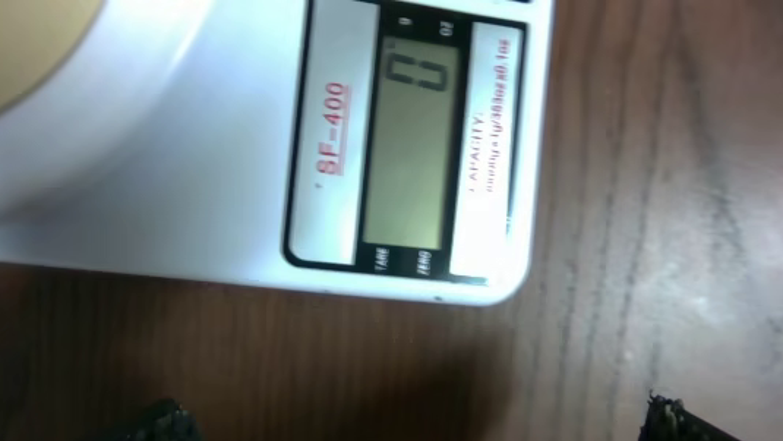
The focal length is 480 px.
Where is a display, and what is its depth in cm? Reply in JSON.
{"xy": [413, 115], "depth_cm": 12.0}
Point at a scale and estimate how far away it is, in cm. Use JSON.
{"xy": [277, 144], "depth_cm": 11.5}
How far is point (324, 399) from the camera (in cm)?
13.7
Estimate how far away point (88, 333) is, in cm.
13.5
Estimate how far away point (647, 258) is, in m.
0.140
